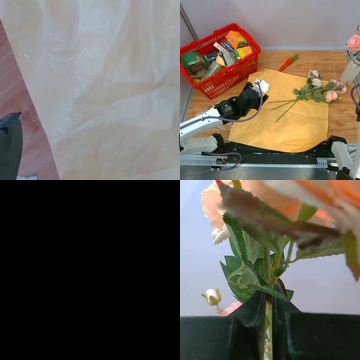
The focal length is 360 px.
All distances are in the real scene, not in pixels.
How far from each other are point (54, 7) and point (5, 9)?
47mm

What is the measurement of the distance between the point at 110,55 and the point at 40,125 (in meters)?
0.104

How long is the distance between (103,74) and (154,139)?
0.262 feet

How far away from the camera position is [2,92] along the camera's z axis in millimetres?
394

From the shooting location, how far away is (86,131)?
1.159 feet

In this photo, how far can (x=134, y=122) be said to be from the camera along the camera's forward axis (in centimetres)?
33.6

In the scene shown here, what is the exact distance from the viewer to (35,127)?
37.5cm

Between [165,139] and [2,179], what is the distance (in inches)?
8.94

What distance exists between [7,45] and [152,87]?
171mm

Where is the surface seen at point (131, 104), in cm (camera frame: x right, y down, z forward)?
(4.0, 1.3, 33.8)

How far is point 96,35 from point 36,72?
0.069m

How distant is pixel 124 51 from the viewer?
0.343 metres

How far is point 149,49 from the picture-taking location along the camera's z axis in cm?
33.6

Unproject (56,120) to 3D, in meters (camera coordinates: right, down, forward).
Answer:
(-0.034, 0.030, 0.366)

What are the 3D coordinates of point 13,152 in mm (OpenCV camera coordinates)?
(-28, 23, 135)

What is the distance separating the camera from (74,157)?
355 mm

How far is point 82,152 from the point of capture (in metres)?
0.352

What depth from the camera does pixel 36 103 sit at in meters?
0.360
